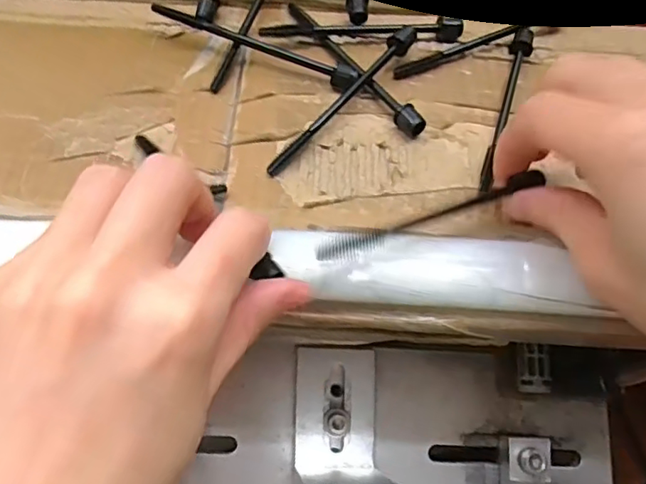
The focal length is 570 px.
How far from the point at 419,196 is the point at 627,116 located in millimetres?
92

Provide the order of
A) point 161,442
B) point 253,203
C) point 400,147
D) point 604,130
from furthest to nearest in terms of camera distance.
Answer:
point 400,147 > point 253,203 > point 604,130 > point 161,442

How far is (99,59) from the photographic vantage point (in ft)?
0.861

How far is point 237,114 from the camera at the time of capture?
25.4 cm

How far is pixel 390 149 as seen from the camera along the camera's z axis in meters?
0.248

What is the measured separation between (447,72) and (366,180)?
0.249 ft

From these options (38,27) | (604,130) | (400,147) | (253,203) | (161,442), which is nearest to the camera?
(161,442)

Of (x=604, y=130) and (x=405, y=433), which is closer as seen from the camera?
(x=604, y=130)

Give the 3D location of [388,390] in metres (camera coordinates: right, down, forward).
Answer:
(0.033, 0.073, 0.282)

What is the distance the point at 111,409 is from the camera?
12.3 cm

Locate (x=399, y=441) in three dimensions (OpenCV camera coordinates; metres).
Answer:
(0.037, 0.096, 0.274)

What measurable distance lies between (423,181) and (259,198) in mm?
70

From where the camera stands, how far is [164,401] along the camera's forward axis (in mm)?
129

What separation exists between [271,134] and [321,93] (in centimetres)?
3.5

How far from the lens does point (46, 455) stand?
121 mm

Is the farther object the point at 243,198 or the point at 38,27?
the point at 38,27

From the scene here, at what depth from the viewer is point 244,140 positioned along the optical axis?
246mm

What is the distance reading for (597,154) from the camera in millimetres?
161

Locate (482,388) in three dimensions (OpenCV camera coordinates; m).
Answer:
(0.079, 0.073, 0.283)

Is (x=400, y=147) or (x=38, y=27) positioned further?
(x=38, y=27)

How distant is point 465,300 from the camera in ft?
0.667

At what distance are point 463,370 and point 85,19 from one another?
254 mm

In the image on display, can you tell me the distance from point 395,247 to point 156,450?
0.110 metres
